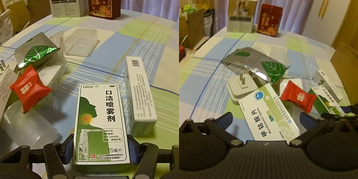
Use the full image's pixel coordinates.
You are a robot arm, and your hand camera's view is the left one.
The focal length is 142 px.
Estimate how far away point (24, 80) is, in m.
0.177
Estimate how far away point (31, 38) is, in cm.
27.6
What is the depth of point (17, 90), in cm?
16.8
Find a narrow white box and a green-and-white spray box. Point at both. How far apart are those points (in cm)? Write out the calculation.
Narrow white box: pixel (140, 94), depth ≈ 16.9 cm
Green-and-white spray box: pixel (101, 118), depth ≈ 13.9 cm
Difference in the image plane ≈ 5.5 cm
Depth difference = 16.9 − 13.9 = 3.0 cm
Straight-line distance = √(difference in the image plane² + depth difference²) = √(5.5² + 3.0²) = 6.3 cm
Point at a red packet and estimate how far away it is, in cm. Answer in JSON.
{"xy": [29, 90], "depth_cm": 16.3}
